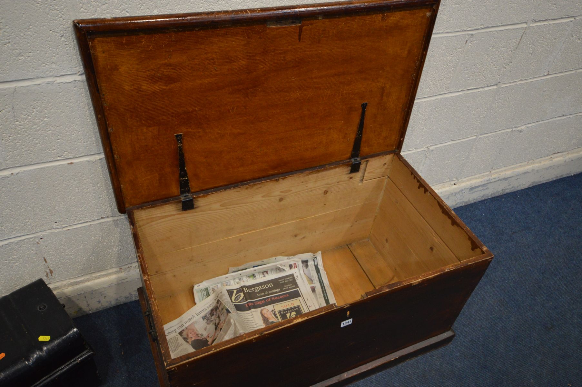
### distance the newspaper at pixel (250, 300) and the black metal hinge at pixel (184, 178)
Give it in m.
~0.48 m

### Size comparison between the newspaper at pixel (250, 300) and the black metal hinge at pixel (184, 178), please. Which is bigger?
The newspaper

